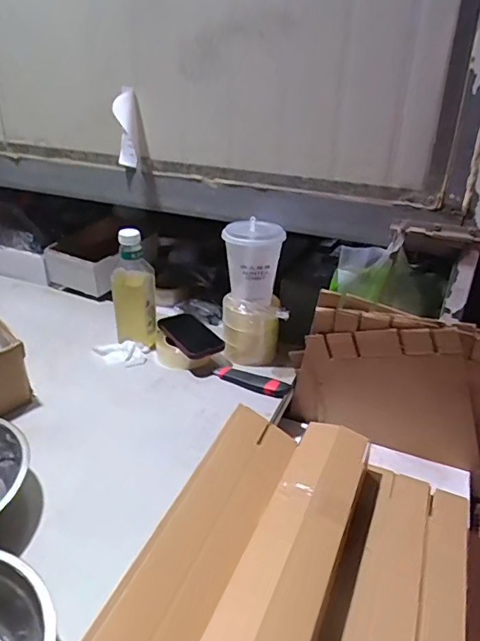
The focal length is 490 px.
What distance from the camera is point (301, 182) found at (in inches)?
35.71

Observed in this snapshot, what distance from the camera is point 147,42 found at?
98.4cm

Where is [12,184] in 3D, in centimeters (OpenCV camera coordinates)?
(-59.3, -35.2, 127.4)

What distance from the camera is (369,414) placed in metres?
0.913

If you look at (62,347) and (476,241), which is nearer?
(476,241)

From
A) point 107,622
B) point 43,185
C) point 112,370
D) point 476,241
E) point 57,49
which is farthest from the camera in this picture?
point 43,185

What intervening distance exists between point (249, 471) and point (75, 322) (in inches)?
24.25

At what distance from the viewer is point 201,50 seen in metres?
0.935

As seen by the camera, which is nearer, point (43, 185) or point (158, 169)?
point (158, 169)

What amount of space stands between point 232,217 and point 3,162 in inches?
24.61

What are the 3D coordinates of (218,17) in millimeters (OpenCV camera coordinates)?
(-38, -538, 872)

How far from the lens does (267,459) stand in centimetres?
78.3

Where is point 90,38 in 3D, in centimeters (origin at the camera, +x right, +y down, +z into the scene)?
(-31.9, -60.0, 104.2)

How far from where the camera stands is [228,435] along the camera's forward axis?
0.781m

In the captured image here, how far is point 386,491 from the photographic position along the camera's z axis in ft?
2.426

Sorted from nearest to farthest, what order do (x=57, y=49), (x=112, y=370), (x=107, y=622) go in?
(x=107, y=622)
(x=112, y=370)
(x=57, y=49)

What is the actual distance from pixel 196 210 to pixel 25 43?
0.549m

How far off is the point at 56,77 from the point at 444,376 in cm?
104.7

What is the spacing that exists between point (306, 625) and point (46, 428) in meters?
0.544

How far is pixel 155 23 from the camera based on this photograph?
3.096 feet

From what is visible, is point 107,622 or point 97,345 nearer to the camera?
point 107,622

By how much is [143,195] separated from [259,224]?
0.307 meters

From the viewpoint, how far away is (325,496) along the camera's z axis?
66.0 cm
